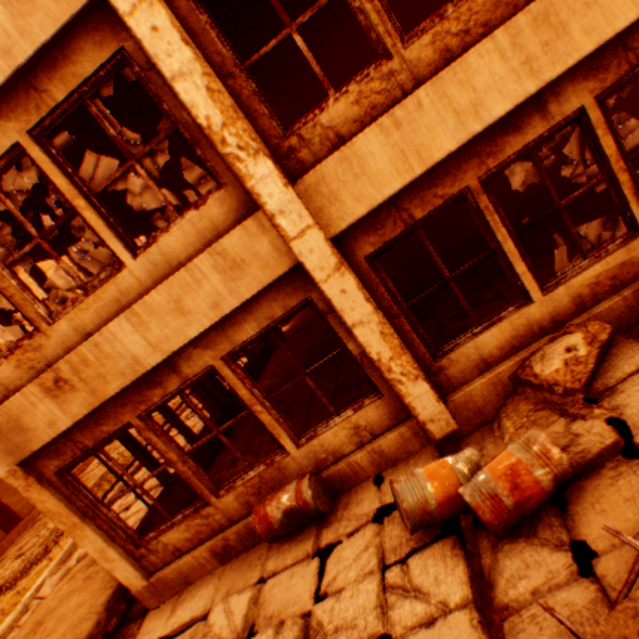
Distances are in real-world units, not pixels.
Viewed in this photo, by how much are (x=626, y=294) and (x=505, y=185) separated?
7.78 meters

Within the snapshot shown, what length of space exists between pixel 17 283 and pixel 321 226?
362 cm

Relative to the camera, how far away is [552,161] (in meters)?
11.4

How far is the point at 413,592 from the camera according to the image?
12.9 feet

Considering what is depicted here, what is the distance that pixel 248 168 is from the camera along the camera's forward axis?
203 inches

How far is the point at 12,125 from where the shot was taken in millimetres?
5488

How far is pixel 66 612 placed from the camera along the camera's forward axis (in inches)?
300

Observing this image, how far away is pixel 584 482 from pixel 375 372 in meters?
2.68

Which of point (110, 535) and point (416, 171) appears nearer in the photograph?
point (416, 171)

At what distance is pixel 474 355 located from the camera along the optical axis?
564cm

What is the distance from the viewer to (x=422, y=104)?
4.88 meters

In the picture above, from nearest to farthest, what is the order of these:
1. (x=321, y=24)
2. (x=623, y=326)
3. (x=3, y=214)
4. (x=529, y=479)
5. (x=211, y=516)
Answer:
(x=529, y=479), (x=623, y=326), (x=211, y=516), (x=3, y=214), (x=321, y=24)

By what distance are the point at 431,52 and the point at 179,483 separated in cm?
769

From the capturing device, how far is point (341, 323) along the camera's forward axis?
5705mm

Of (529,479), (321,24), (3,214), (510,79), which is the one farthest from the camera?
(321,24)

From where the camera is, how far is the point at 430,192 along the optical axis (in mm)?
5208

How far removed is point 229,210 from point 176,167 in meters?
8.35

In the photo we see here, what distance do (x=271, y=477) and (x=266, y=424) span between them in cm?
81

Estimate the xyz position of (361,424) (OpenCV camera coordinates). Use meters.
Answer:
(0.57, 1.37, 6.04)

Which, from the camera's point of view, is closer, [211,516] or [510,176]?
[211,516]

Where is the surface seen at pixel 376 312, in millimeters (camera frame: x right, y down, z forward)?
(679, -61, 5419)

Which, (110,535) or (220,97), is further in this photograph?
(110,535)

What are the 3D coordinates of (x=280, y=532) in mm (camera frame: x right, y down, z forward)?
(-472, 2687, 5849)
